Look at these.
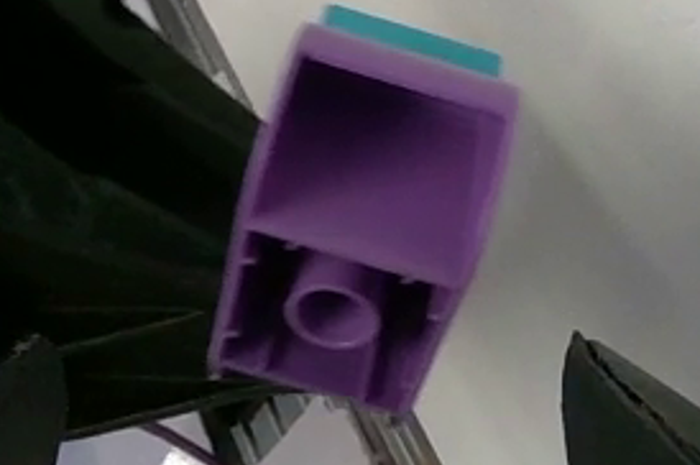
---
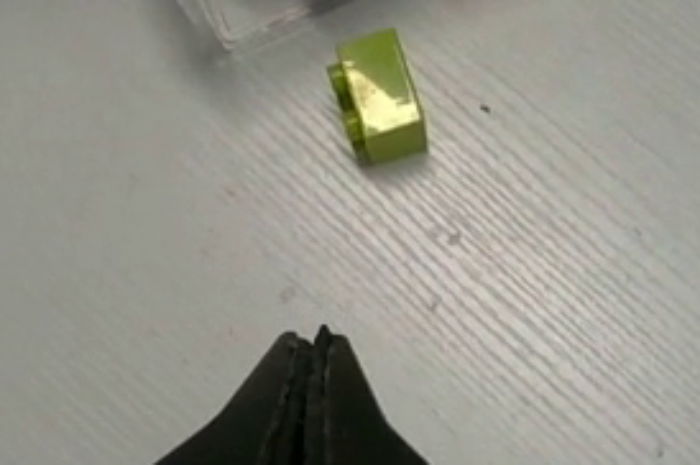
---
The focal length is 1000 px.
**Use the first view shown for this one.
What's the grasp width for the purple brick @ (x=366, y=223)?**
About 3.2 cm

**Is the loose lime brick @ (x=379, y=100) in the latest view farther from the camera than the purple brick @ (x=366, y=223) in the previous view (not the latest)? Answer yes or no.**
Yes

